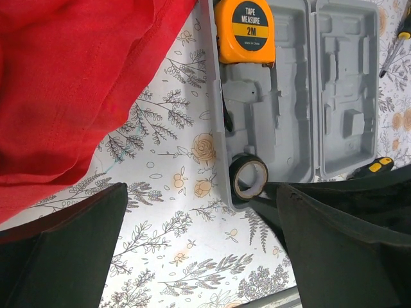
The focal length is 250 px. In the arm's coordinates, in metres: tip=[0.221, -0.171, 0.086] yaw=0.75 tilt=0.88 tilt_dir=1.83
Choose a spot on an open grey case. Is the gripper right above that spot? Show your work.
Open grey case: at (295, 96)
Going straight down, the gripper lands at: (158, 168)
Gap right in the image ≈ 0.150 m
Gap up in the image ≈ 0.068 m
Image right, in the arm's axes = (cos(yaw), sin(yaw)) = (cos(0.75), sin(0.75)) = (0.732, 0.682)
Image up, in the arm's axes = (-sin(yaw), cos(yaw)) = (-0.682, 0.732)
Move = gap right × image right + gap up × image up = 0.150 × (0.732, 0.682) + 0.068 × (-0.682, 0.732) = (0.063, 0.152) m
Target = tip + move = (0.221, -0.171) + (0.063, 0.152) = (0.284, -0.019) m
Length of the move = √(0.063² + 0.152²) = 0.165 m
Lined up (within 0.02 m)? 0.165 ≥ 0.02, so no
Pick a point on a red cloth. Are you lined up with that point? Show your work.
Red cloth: at (78, 84)
Going straight down, the gripper lands at: (158, 168)
Gap right in the image ≈ -0.061 m
Gap up in the image ≈ 0.061 m
Image right, in the arm's axes = (cos(yaw), sin(yaw)) = (cos(0.75), sin(0.75)) = (0.732, 0.682)
Image up, in the arm's axes = (-sin(yaw), cos(yaw)) = (-0.682, 0.732)
Move = gap right × image right + gap up × image up = -0.061 × (0.732, 0.682) + 0.061 × (-0.682, 0.732) = (-0.086, 0.003) m
Target = tip + move = (0.221, -0.171) + (-0.086, 0.003) = (0.135, -0.168) m
Length of the move = √((-0.086)² + 0.003²) = 0.086 m
Lined up (within 0.02 m)? 0.086 ≥ 0.02, so no
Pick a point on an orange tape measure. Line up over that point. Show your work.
Orange tape measure: at (244, 29)
Going straight down, the gripper lands at: (158, 168)
Gap right in the image ≈ 0.068 m
Gap up in the image ≈ 0.118 m
Image right, in the arm's axes = (cos(yaw), sin(yaw)) = (cos(0.75), sin(0.75)) = (0.732, 0.682)
Image up, in the arm's axes = (-sin(yaw), cos(yaw)) = (-0.682, 0.732)
Move = gap right × image right + gap up × image up = 0.068 × (0.732, 0.682) + 0.118 × (-0.682, 0.732) = (-0.031, 0.133) m
Target = tip + move = (0.221, -0.171) + (-0.031, 0.133) = (0.190, -0.038) m
Length of the move = √((-0.031)² + 0.133²) = 0.137 m
Lined up to begin with (within 0.02 m)? 0.137 ≥ 0.02, so no
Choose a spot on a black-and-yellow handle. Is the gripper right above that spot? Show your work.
Black-and-yellow handle: at (372, 166)
Going straight down, the gripper lands at: (158, 168)
Gap right in the image ≈ 0.312 m
Gap up in the image ≈ -0.021 m
Image right, in the arm's axes = (cos(yaw), sin(yaw)) = (cos(0.75), sin(0.75)) = (0.732, 0.682)
Image up, in the arm's axes = (-sin(yaw), cos(yaw)) = (-0.682, 0.732)
Move = gap right × image right + gap up × image up = 0.312 × (0.732, 0.682) + (-0.021) × (-0.682, 0.732) = (0.243, 0.197) m
Target = tip + move = (0.221, -0.171) + (0.243, 0.197) = (0.464, 0.026) m
Length of the move = √(0.243² + 0.197²) = 0.313 m
Lined up (within 0.02 m)? 0.313 ≥ 0.02, so no
